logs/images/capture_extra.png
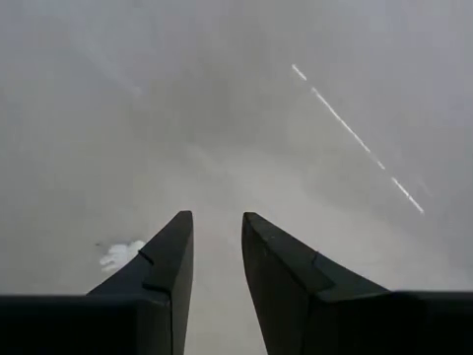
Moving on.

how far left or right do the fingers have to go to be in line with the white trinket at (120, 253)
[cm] Left by 6.4 cm.
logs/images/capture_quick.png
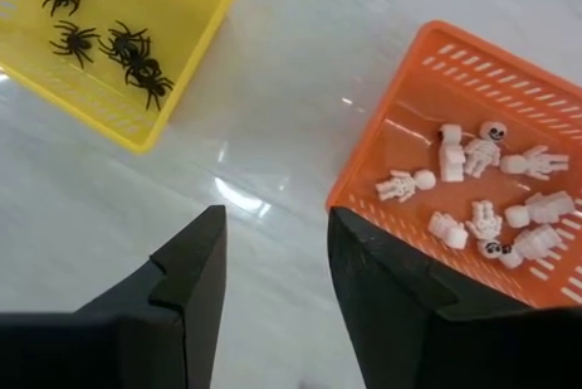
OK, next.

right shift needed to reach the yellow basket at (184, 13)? No.
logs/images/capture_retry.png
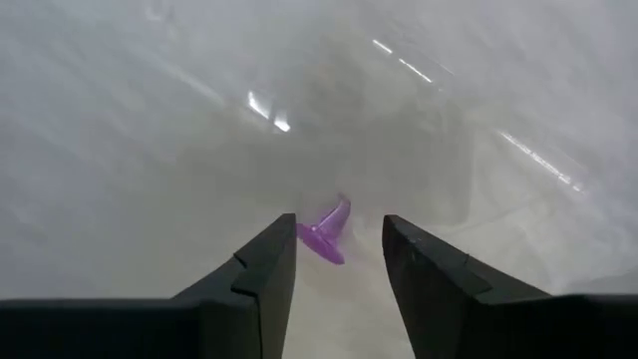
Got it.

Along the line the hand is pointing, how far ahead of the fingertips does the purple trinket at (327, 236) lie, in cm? Approx. 1.1 cm.
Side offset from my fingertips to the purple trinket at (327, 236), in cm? Left by 0.6 cm.
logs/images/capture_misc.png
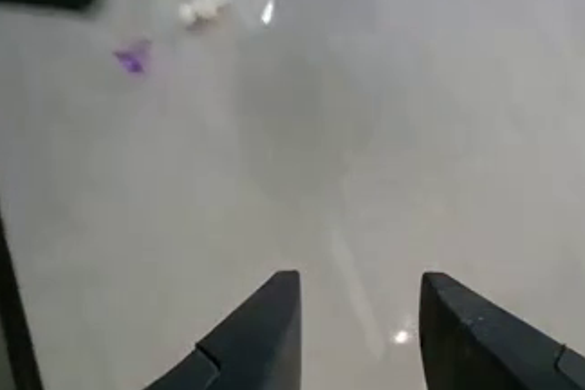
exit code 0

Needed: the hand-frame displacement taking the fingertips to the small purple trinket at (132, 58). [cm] Left by 13.2 cm, up by 1.2 cm, forward by 29.9 cm.
